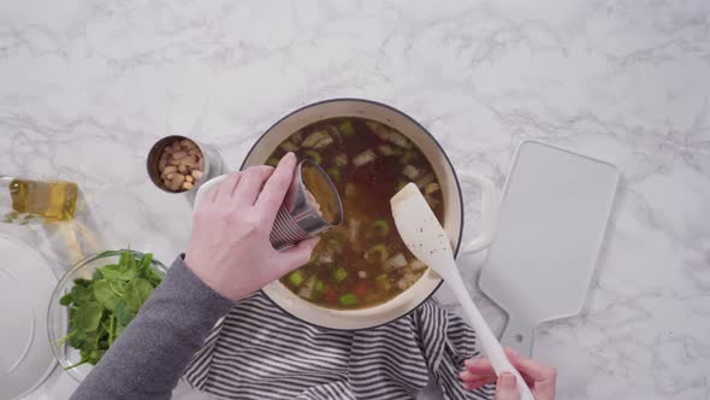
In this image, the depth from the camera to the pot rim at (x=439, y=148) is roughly 76.2 centimetres.
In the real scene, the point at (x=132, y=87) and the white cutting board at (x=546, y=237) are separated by 54.9 centimetres, point to point.
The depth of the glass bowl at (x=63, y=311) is 88.5 centimetres.
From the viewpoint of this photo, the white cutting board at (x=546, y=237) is 90.4 centimetres away.
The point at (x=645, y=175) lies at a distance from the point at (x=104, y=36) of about 70.5 centimetres.
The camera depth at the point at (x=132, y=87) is 91.0 centimetres.
